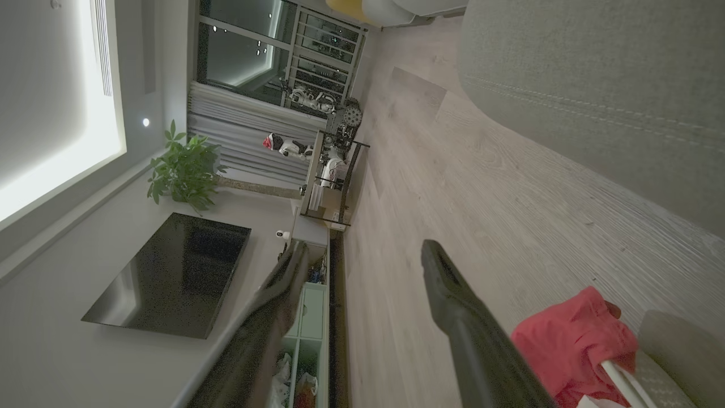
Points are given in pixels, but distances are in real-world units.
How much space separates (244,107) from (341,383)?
11.173ft

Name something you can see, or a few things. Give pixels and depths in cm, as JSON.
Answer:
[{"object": "plant", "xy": [184, 169], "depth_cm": 286.7}, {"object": "black screen", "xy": [170, 272], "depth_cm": 212.9}, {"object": "clothing", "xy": [571, 340], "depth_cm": 34.4}]

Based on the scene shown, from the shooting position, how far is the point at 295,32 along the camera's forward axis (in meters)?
3.596

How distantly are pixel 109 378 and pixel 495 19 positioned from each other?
230.7 centimetres

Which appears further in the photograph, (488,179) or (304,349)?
(304,349)

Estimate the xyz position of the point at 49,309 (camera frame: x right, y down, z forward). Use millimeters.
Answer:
(-2027, 681, 1753)

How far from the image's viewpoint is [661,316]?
1.260ft

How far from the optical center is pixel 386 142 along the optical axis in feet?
6.664

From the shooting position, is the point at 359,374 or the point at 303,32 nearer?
the point at 359,374

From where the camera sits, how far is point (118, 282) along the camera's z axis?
1.947 meters

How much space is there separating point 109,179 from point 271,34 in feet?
8.332

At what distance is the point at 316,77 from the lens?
386.9cm

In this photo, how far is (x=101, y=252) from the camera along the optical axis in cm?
221.7

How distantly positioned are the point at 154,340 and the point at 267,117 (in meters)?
2.880

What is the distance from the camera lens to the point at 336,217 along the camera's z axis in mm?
2587

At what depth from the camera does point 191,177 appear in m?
2.889

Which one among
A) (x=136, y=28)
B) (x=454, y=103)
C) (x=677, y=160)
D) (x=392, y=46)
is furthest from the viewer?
(x=136, y=28)

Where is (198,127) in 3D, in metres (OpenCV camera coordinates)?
(-2.172, -1.014, 3.750)
